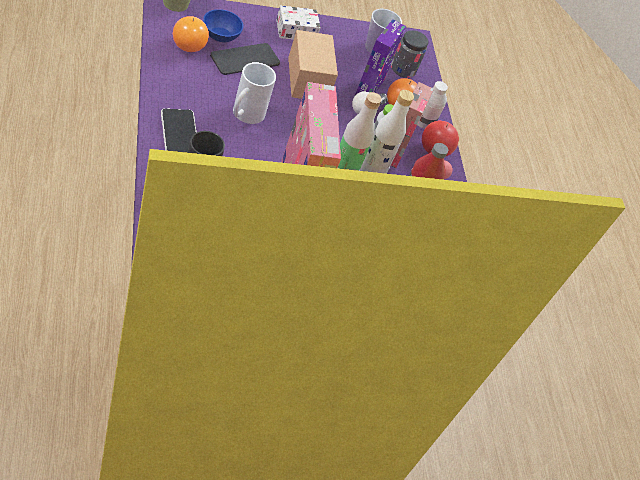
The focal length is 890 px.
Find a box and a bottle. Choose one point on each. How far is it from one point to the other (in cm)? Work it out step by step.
Box: at (296, 21), depth ≈ 213.3 cm
Bottle: at (388, 136), depth ≈ 183.3 cm
Offset in the image plane ≈ 36.7 cm
Depth offset = 213.3 - 183.3 = 30.0 cm
Distance = sqrt(offset in the image plane^2 + depth offset^2) = sqrt(36.7^2 + 30.0^2) = 47.4 cm
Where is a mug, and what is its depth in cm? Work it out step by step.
Position in the image: (254, 93)
Edges: (247, 122), (261, 63)
Span in the image = sqrt((261 - 247)^2 + (122 - 63)^2) = 61 px
True span ≈ 12.8 cm
Distance from the camera = focal length * true span / span in the image = 890 * 12.8 / 61 = 186.8 cm
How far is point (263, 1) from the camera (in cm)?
370.8
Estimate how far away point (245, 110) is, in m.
1.922
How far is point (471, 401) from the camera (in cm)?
276.7
